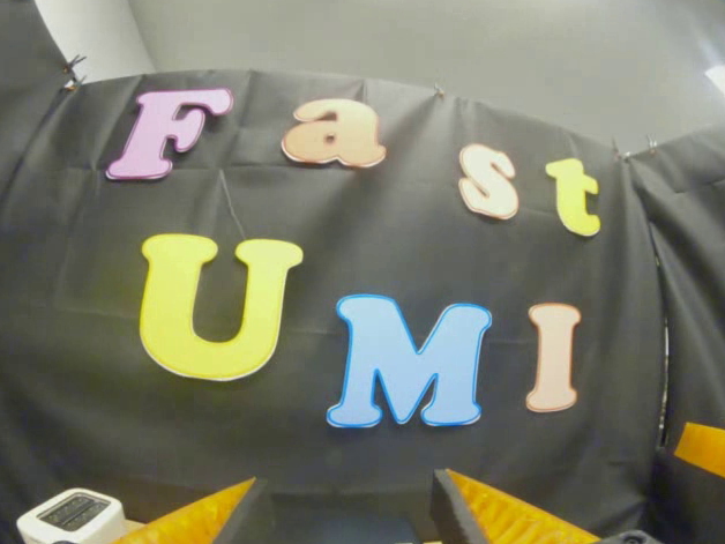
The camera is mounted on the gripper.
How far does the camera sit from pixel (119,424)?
24.5 in

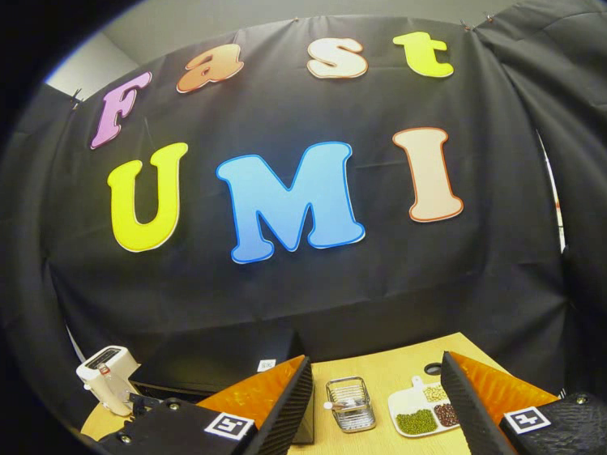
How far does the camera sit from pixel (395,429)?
11.9 in

